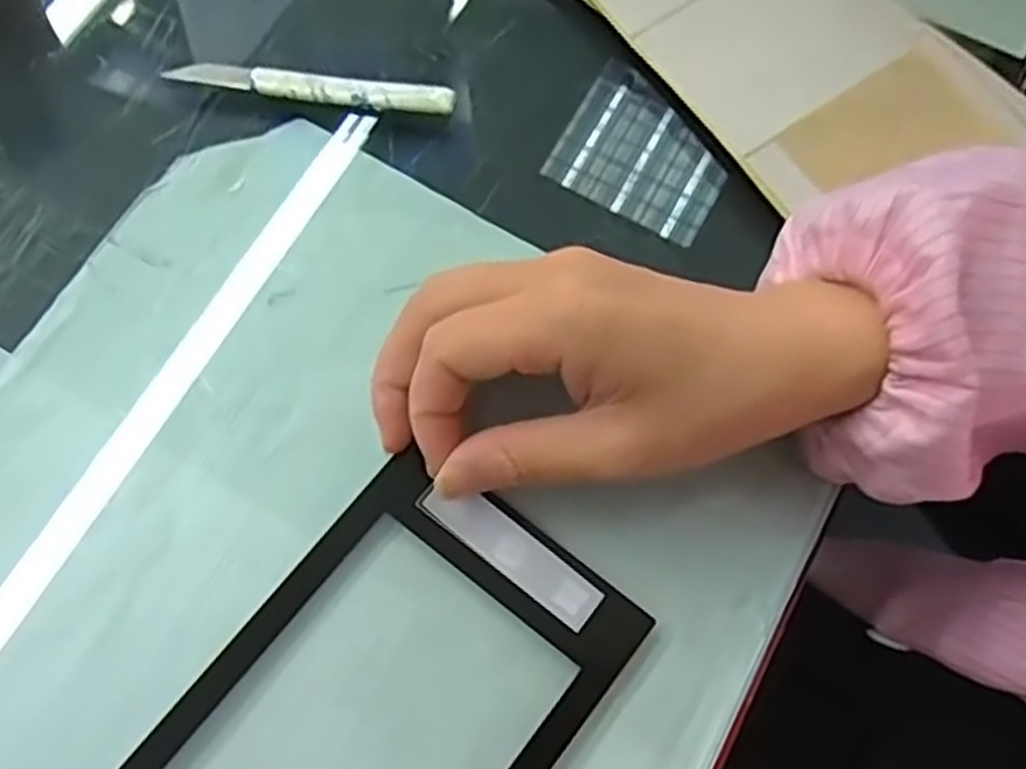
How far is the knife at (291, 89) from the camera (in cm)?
32.3
